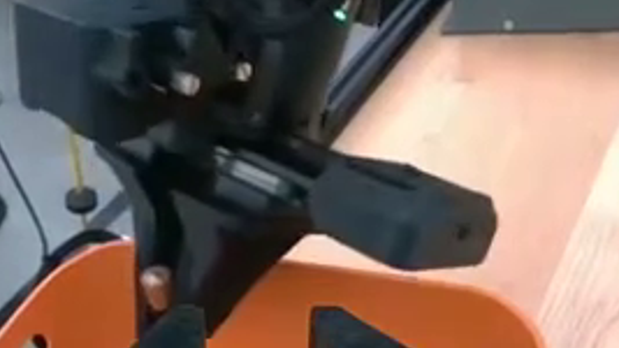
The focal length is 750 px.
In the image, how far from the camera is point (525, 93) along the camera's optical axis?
503mm

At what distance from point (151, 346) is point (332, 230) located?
126 mm

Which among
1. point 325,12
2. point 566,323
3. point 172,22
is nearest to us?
point 172,22

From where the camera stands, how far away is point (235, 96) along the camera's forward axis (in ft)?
0.737

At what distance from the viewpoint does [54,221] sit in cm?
195.6

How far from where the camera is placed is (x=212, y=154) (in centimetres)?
23.6

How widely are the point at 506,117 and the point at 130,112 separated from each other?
33.2 centimetres

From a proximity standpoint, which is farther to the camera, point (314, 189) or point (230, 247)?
point (230, 247)

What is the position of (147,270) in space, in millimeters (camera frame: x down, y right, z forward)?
(35, -59, 266)

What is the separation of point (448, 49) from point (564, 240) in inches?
8.49

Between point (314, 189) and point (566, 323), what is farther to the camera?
point (566, 323)

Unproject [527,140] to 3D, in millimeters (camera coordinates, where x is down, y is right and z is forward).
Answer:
(-19, 125, 464)

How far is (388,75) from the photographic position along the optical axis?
0.556 m

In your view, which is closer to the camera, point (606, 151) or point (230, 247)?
point (230, 247)

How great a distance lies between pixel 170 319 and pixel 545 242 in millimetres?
327

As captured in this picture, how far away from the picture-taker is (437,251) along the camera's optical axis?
20.5 centimetres

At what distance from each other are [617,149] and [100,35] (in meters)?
0.332

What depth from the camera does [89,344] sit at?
1.055ft

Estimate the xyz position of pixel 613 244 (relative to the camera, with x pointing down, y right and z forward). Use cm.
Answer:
(3.5, 14.4, 38.4)

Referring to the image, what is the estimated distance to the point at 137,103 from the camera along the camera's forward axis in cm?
19.8

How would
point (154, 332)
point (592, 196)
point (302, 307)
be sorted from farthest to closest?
point (592, 196)
point (302, 307)
point (154, 332)

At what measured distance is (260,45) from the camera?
8.89 inches

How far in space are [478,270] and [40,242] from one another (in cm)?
173.6
